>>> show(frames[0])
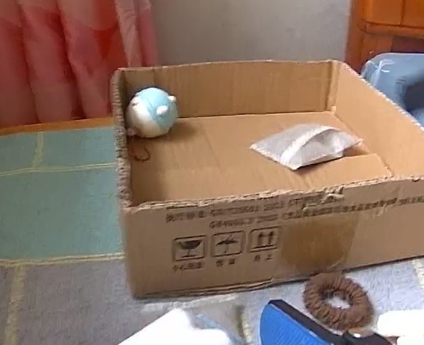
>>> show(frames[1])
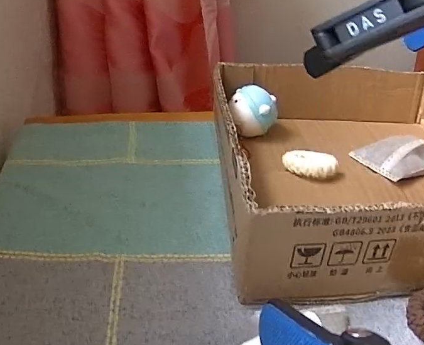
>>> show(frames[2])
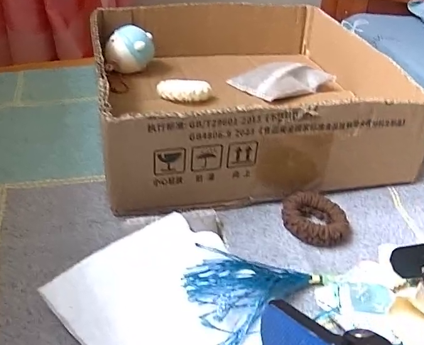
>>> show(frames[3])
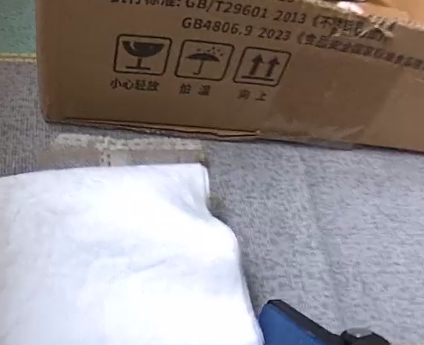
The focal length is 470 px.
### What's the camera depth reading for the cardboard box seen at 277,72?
19.0 cm

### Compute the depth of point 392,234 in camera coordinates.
21.8 cm

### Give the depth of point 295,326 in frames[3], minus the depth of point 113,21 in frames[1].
-62.7 cm

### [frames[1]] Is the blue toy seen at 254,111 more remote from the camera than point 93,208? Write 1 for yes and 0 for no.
1

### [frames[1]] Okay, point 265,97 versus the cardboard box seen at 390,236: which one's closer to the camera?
The cardboard box seen at 390,236

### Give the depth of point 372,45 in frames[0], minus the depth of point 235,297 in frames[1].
88.9 cm

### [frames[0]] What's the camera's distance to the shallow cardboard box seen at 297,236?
30.2 cm

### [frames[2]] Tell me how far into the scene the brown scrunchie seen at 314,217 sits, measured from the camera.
33.4 cm

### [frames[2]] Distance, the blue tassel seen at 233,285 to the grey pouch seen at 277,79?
23.9 cm

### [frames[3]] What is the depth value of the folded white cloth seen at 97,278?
13.3 cm

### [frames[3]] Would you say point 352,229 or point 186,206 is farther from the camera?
Point 352,229

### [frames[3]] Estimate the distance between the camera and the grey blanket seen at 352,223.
21.3 cm

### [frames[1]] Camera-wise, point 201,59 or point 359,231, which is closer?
Point 359,231

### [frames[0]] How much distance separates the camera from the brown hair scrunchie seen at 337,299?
31.5 cm

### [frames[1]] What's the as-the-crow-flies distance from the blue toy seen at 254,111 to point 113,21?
42.4 cm

